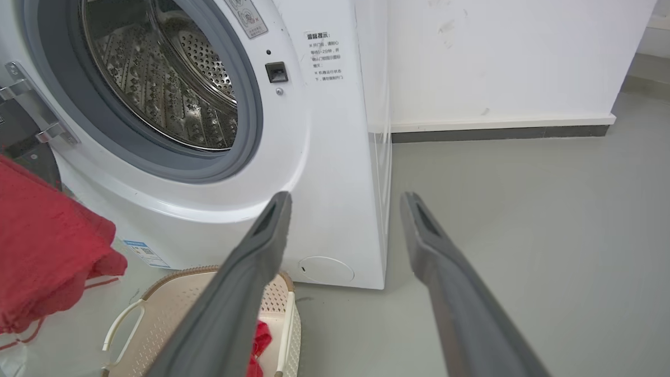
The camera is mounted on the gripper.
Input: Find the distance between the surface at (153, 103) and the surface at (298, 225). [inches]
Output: 18.7
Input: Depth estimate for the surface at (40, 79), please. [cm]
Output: 39.3
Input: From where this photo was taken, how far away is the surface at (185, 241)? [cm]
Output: 58.9
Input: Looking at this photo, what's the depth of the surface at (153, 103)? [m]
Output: 0.637
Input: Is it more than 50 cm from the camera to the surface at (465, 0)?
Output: Yes.
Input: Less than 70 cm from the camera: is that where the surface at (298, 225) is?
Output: Yes.
